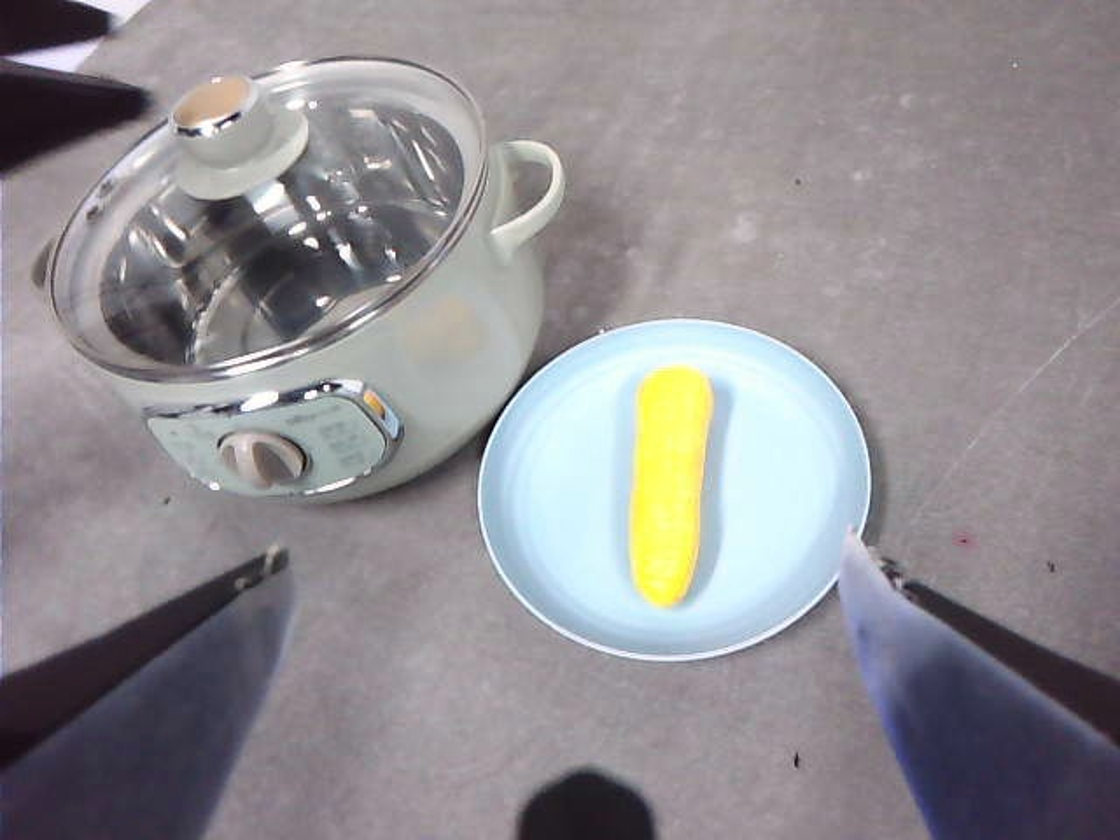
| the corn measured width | 0.034 metres |
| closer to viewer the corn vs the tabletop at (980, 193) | the corn |
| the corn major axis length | 0.128 metres |
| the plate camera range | 0.423 metres |
